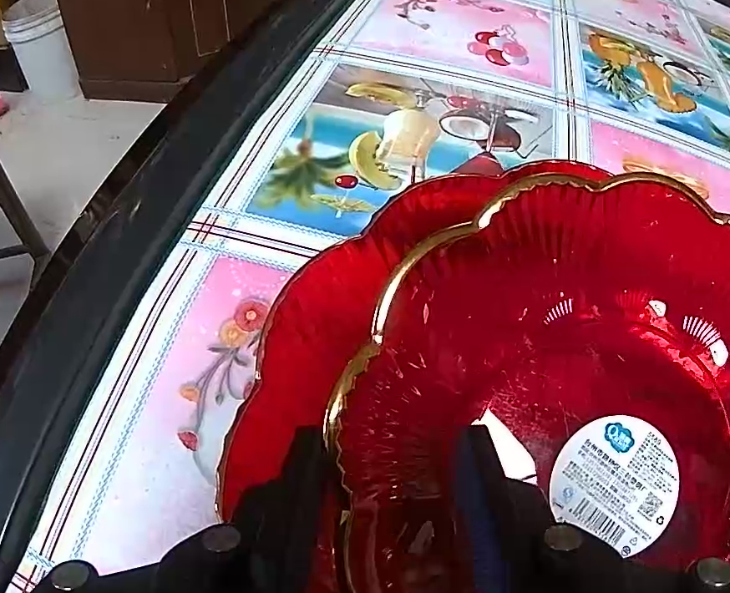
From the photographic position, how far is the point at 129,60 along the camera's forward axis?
4.417 ft

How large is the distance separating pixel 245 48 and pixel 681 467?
0.305m

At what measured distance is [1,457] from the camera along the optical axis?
5.39 inches

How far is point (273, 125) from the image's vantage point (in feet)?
0.781

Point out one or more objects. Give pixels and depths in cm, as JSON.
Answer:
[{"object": "red plates", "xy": [584, 345], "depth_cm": 15.1}]

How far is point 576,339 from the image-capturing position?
0.498 feet

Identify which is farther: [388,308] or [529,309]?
[529,309]

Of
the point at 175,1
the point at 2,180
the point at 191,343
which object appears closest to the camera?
the point at 191,343

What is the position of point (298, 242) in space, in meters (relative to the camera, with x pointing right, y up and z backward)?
(-0.026, 0.021, -0.197)

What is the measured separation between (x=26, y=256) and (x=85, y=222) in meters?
1.140

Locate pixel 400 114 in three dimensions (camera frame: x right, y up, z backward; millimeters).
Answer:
(17, 92, -248)

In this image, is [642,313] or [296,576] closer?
[296,576]

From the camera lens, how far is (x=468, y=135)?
24.1 centimetres

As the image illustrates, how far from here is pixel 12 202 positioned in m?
0.882

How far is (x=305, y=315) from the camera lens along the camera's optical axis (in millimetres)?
127

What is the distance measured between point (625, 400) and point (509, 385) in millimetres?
39

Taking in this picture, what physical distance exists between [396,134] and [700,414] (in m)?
0.179

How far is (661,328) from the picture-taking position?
0.494 ft
